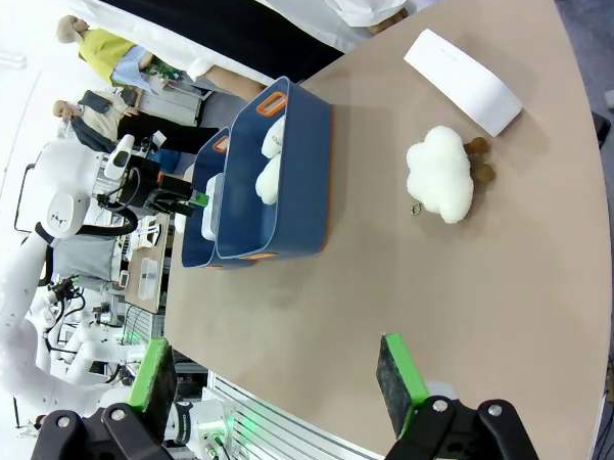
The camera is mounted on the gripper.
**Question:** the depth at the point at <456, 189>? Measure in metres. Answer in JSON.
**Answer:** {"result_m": 0.365}

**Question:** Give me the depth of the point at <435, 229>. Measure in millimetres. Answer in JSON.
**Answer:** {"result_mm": 422}

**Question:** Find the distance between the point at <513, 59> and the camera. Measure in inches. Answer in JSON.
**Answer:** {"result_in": 13.9}

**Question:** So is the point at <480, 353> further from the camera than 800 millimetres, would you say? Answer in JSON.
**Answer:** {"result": false}

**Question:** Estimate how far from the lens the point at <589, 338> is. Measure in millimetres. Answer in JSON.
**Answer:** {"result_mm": 245}

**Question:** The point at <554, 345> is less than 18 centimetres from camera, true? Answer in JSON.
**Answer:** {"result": false}

